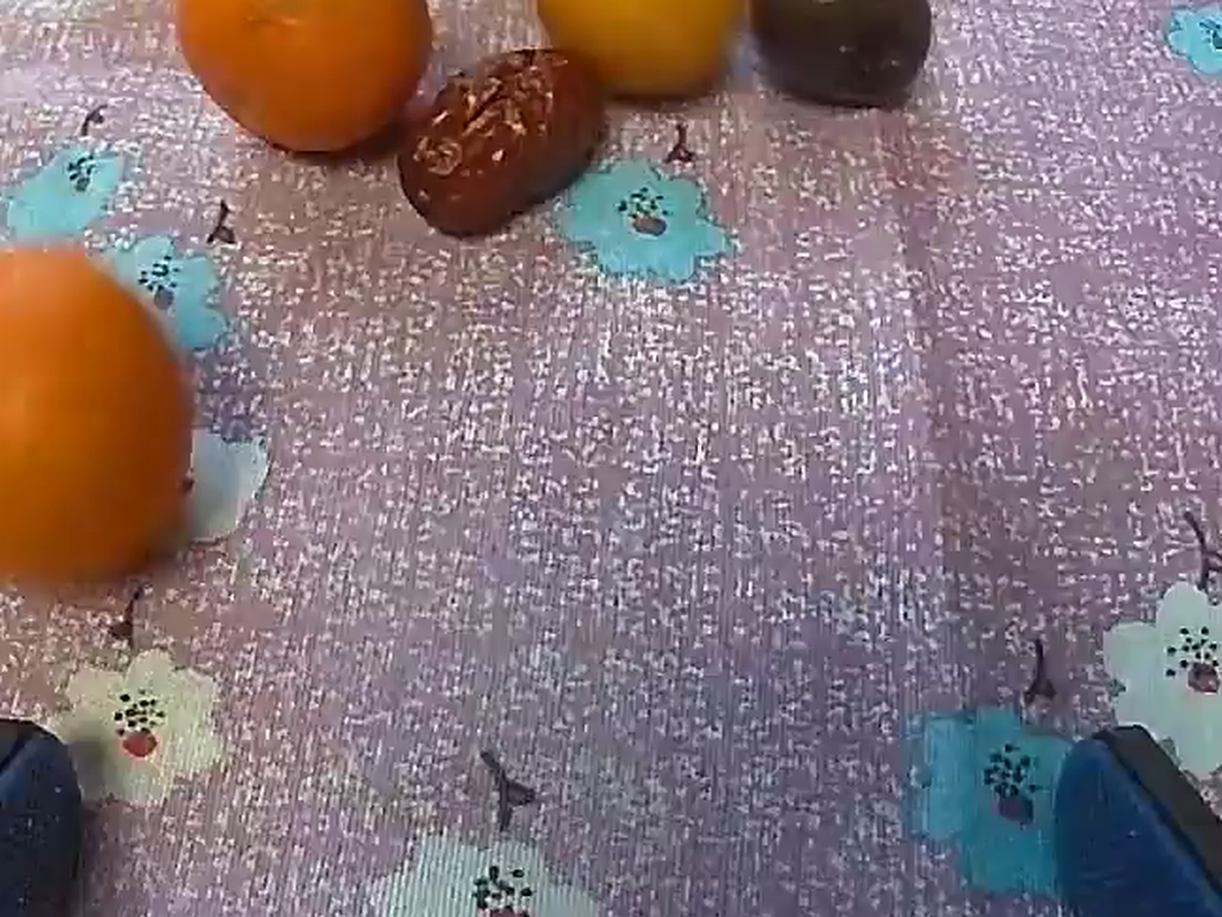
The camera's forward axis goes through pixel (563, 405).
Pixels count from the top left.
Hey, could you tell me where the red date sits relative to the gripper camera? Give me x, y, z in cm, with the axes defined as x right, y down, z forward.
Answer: (-0.7, -3.3, 14.6)
